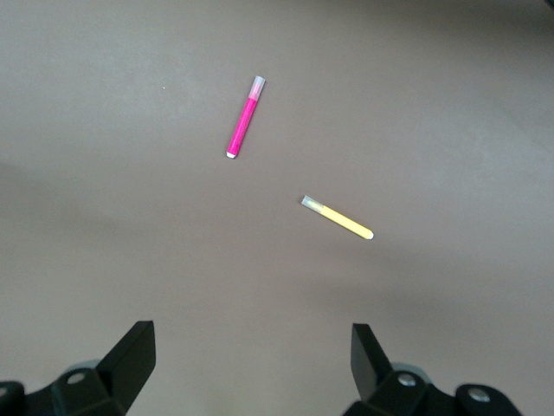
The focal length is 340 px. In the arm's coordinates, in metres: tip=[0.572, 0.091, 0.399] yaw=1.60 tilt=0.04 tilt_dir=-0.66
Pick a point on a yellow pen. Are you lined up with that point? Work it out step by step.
Yellow pen: at (312, 204)
Going straight down, the gripper lands at: (275, 210)
Error right in the image ~ 0.062 m
Error up in the image ~ 0.009 m
Image right, in the arm's axes = (cos(yaw), sin(yaw)) = (cos(1.60), sin(1.60)) = (-0.029, 1.000)
Image up, in the arm's axes = (-sin(yaw), cos(yaw)) = (-1.000, -0.029)
Move = error right * image right + error up * image up = 0.062 * (-0.029, 1.000) + 0.009 * (-1.000, -0.029) = (-0.011, 0.062) m
New position = tip + move = (0.572, 0.091) + (-0.011, 0.062) = (0.561, 0.153) m
Distance to move = sqrt((-0.011)**2 + 0.062**2) = 0.063 m
Lined up (within 0.02 m)? 0.063 >= 0.02, so no
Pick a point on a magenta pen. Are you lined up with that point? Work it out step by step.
Magenta pen: at (251, 103)
Going straight down, the gripper lands at: (275, 210)
Error right in the image ~ -0.036 m
Error up in the image ~ 0.173 m
Image right, in the arm's axes = (cos(yaw), sin(yaw)) = (cos(1.60), sin(1.60)) = (-0.029, 1.000)
Image up, in the arm's axes = (-sin(yaw), cos(yaw)) = (-1.000, -0.029)
Move = error right * image right + error up * image up = -0.036 * (-0.029, 1.000) + 0.173 * (-1.000, -0.029) = (-0.172, -0.041) m
New position = tip + move = (0.572, 0.091) + (-0.172, -0.041) = (0.400, 0.050) m
Distance to move = sqrt((-0.172)**2 + (-0.041)**2) = 0.177 m
Lined up (within 0.02 m)? 0.177 >= 0.02, so no
